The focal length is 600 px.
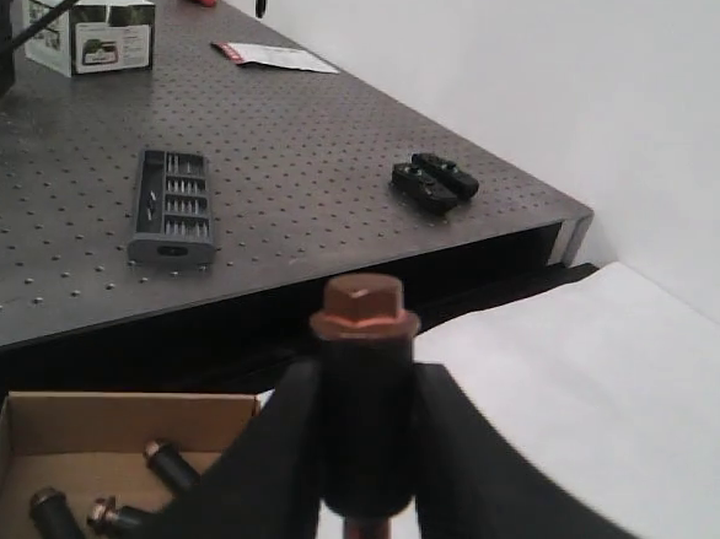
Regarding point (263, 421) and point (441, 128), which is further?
point (441, 128)

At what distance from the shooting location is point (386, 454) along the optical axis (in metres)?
0.109

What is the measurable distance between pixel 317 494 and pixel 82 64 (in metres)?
0.827

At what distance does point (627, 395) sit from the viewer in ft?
1.904

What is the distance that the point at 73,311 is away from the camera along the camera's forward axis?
42.9 cm

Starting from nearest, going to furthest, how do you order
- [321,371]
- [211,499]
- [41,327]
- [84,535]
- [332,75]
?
[211,499], [321,371], [84,535], [41,327], [332,75]

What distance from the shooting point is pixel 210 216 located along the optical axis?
538 mm

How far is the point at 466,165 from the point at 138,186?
46.3 centimetres

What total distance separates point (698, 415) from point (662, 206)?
26.6 centimetres

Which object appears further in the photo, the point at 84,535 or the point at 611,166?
the point at 611,166

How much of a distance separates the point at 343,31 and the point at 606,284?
67.1 centimetres

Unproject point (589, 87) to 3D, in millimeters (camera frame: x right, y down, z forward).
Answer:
(291, -231, 767)

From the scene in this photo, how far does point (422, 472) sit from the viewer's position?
10.5 centimetres

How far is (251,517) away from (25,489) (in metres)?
0.371

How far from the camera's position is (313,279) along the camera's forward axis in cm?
53.3

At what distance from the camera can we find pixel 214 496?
74mm

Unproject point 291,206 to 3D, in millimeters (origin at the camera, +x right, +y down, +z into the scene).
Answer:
(-71, -65, 628)

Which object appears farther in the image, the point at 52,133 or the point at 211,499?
the point at 52,133

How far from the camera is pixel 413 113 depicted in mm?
994

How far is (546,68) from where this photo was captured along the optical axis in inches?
31.70

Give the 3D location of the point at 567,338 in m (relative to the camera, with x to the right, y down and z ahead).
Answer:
(0.215, 0.071, 0.637)

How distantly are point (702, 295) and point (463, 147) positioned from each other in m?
0.373

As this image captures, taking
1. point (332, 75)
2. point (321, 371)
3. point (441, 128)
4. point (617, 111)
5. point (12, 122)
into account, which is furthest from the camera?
point (332, 75)
